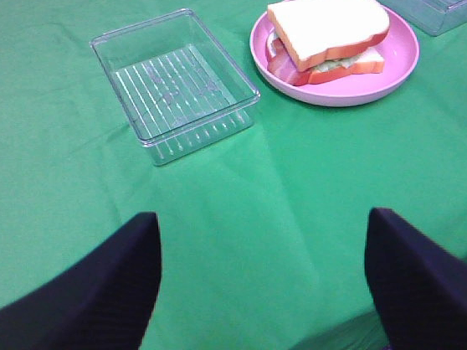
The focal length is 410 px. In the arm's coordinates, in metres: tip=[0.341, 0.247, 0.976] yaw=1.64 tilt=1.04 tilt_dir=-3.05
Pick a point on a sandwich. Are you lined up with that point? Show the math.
Sandwich: at (325, 36)
Spot straight below the gripper: below the image
Offset right in the image: about 0.075 m
Offset up in the image: about 0.344 m
Image right, in the arm's axes = (cos(yaw), sin(yaw)) = (cos(1.64), sin(1.64)) = (-0.069, 0.998)
Image up, in the arm's axes = (-sin(yaw), cos(yaw)) = (-0.998, -0.069)
Move = offset right * image right + offset up * image up = 0.075 * (-0.069, 0.998) + 0.344 * (-0.998, -0.069) = (-0.348, 0.051) m
Target = tip + move = (0.341, 0.247) + (-0.348, 0.051) = (-0.007, 0.298) m
Distance to move = sqrt((-0.348)^2 + 0.051^2) = 0.352 m
Lined up (within 0.02 m)? 0.352 >= 0.02, so no
